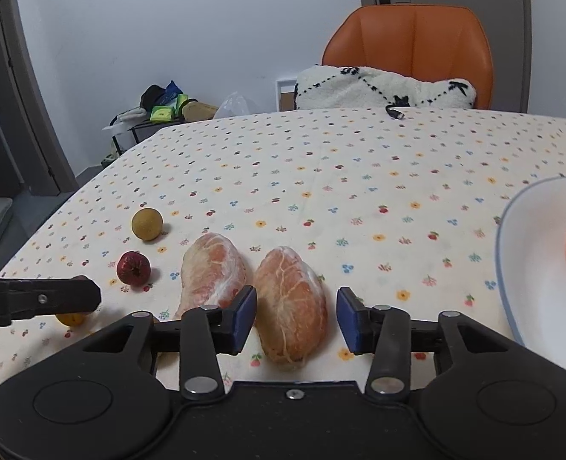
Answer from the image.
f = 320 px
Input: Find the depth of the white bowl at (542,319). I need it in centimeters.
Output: 12.0 cm
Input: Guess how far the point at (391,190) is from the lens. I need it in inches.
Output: 9.5 in
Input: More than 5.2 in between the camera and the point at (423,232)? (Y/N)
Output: Y
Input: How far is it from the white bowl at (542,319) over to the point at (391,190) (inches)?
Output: 6.0 in
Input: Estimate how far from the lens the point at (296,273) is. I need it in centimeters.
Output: 14.4 cm
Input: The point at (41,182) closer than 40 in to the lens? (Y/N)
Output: N
